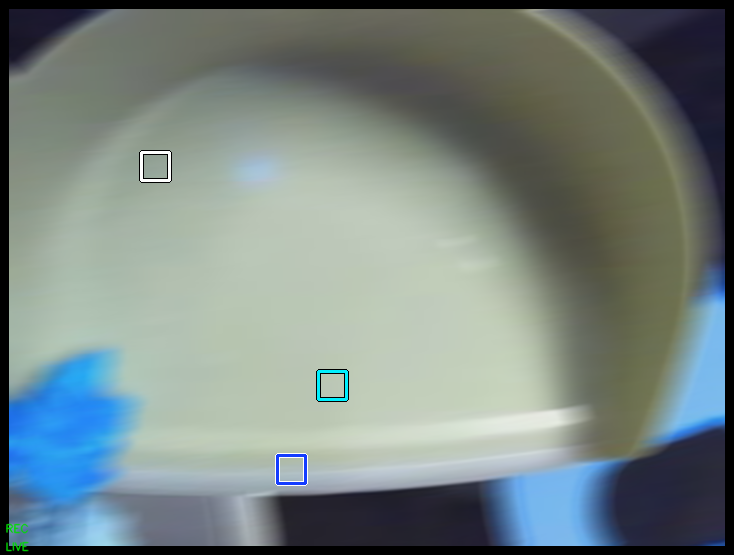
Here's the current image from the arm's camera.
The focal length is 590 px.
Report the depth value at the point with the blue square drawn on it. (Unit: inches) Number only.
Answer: 5.5
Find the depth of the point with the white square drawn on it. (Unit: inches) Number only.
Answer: 5.2
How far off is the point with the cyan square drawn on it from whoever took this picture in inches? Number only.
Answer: 5.6
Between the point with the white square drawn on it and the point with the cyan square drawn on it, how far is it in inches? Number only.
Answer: 3.0
